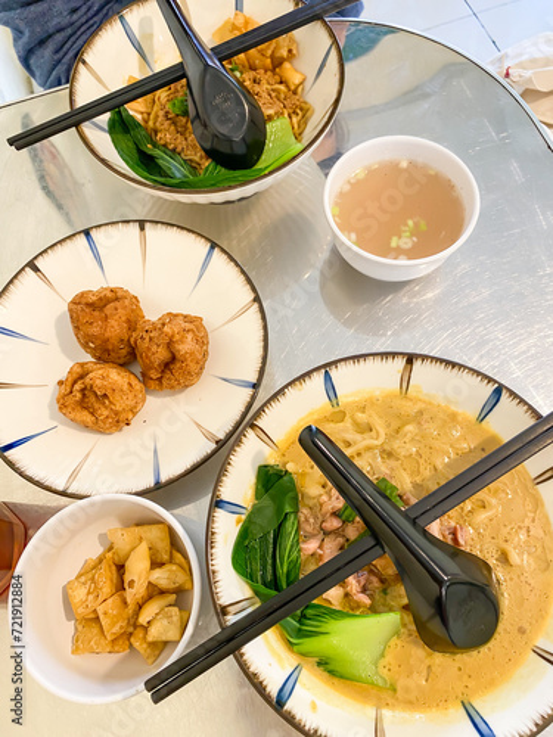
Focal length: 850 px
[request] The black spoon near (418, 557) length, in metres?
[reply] 0.143 m.
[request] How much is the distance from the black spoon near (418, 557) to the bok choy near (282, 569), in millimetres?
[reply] 101 mm.
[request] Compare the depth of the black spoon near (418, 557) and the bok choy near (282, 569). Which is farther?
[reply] The bok choy.
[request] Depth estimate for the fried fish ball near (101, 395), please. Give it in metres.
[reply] 0.543 m.
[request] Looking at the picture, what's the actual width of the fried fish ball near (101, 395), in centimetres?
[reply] 5.7 cm.
